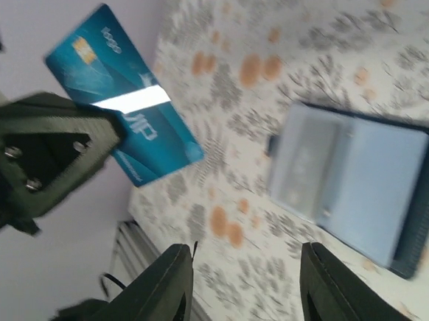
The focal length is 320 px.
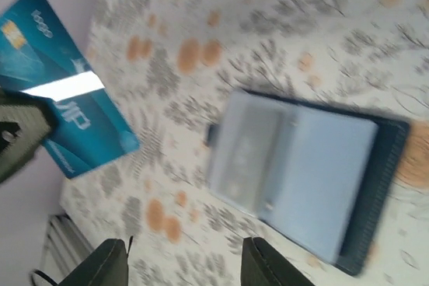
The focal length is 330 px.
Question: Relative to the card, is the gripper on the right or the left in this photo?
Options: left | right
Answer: right

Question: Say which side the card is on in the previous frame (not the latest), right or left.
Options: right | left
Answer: left

